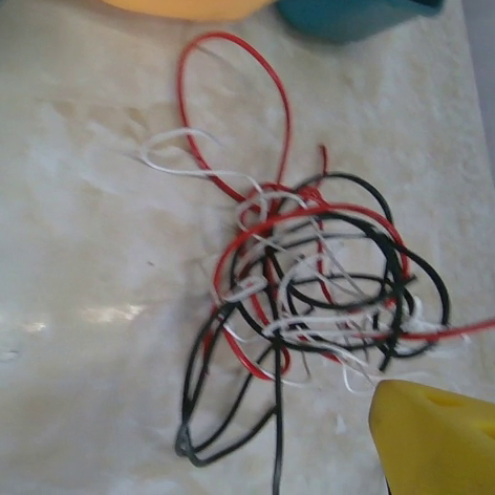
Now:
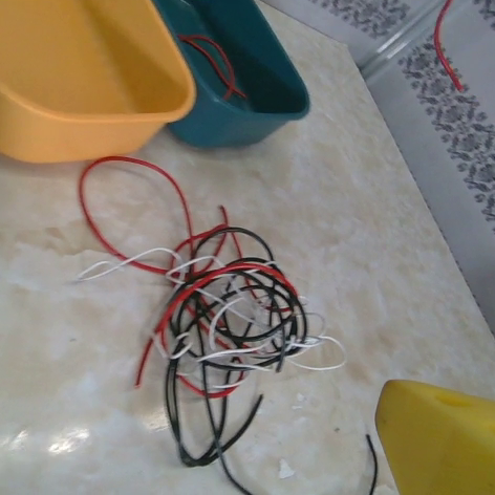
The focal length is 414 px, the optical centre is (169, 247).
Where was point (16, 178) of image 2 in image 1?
[91, 26]
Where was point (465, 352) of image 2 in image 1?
[491, 313]
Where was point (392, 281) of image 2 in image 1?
[449, 231]
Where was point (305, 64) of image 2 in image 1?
out of view
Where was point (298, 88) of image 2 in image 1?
out of view
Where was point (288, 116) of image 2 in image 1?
[424, 11]
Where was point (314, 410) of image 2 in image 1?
[370, 363]
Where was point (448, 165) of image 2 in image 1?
out of view
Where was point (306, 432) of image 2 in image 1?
[361, 386]
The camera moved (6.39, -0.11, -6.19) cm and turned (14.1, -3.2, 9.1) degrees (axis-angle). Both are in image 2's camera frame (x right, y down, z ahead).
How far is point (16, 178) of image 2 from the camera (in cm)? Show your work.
In image 1: (91, 26)
Lens distortion: small
Without the rotation = (91, 26) rotated by (-14.1, 3.2, -9.1) degrees = (97, 156)
Parallax in x = 97 - 16 = 81 px
Pixels from centre = 97 - 169 = -72 px
Depth = (focal length * move right - pixels from centre * move ahead) / parallax = (414 * 6.39 - (-72) * (-6.19)) / 81 = (2645.46 - 445.68) / 81 = 2199.78 / 81 = 27.2 cm
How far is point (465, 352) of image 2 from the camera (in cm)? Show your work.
In image 1: (491, 313)
Lens distortion: too large to triangulate
Depth ≈ 50.0 cm
